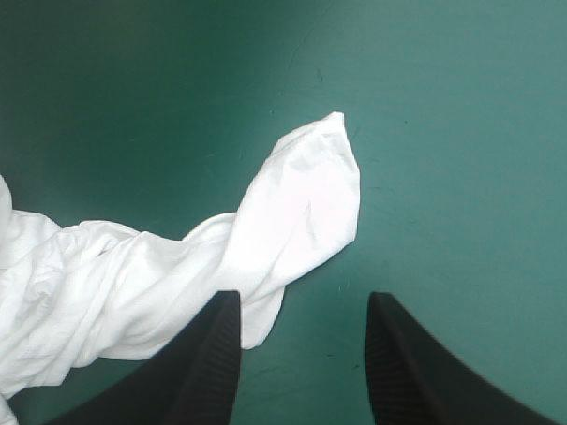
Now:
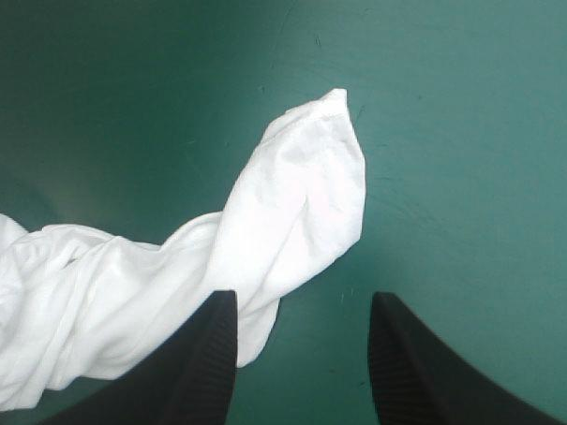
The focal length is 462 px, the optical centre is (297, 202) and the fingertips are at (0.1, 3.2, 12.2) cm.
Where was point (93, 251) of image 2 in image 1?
[123, 243]
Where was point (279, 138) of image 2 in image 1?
[287, 150]
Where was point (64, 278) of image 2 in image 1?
[97, 264]
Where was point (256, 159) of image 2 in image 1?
[267, 167]
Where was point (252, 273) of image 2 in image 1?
[262, 262]
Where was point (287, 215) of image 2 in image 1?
[292, 215]
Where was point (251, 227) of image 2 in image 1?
[262, 223]
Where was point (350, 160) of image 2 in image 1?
[347, 170]
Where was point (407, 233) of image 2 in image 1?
[395, 234]
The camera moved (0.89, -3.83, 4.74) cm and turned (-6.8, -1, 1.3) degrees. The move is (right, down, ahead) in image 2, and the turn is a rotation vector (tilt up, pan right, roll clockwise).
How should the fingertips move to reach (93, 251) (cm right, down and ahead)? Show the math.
Match in image 1: (123, 243)
Lens distortion: small
Without the rotation = (123, 243) rotated by (6.8, 1, -1.3) degrees = (133, 192)
Parallax in y = 192 - 251 = -59 px
Pixels from centre = 192 - 202 = -10 px
Depth = (focal length * move down - pixels from centre * move ahead) / parallax = (462 * (-3.83) - (-10) * 4.74) / (-59) = (-1769.46 - (-47.4)) / (-59) = -1722.06 / (-59) = 29.2 cm
Right of the camera = (x - centre x) * depth / focal length = (93 - 297) * 29.2 / 462 = -12.9 cm
Down from the camera = (y - centre y) * depth / focal length = (251 - 202) * 29.2 / 462 = 3.1 cm
Offset = (right, down, depth) - fingertips = (-12.9, 3.1, 29.2) - (0.1, 3.2, 12.2) = (-13.0, -0.1, 17.0) cm
Between the fingers? no
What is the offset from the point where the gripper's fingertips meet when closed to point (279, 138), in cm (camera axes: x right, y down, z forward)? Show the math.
Match in image 1: (287, 150)
Lens distortion: small
Without the rotation = (287, 150) rotated by (6.8, 1, -1.3) degrees = (293, 94)
Parallax in y = 94 - 138 = -44 px
Pixels from centre = 94 - 202 = -108 px
Depth = (focal length * move down - pixels from centre * move ahead) / parallax = (462 * (-3.83) - (-108) * 4.74) / (-44) = (-1769.46 - (-511.92)) / (-44) = -1257.54 / (-44) = 28.6 cm
Right of the camera = (x - centre x) * depth / focal length = (279 - 297) * 28.6 / 462 = -1.1 cm
Down from the camera = (y - centre y) * depth / focal length = (138 - 202) * 28.6 / 462 = -4.0 cm
Offset = (right, down, depth) - fingertips = (-1.1, -4.0, 28.6) - (0.1, 3.2, 12.2) = (-1.2, -7.2, 16.4) cm
Between the fingers? no
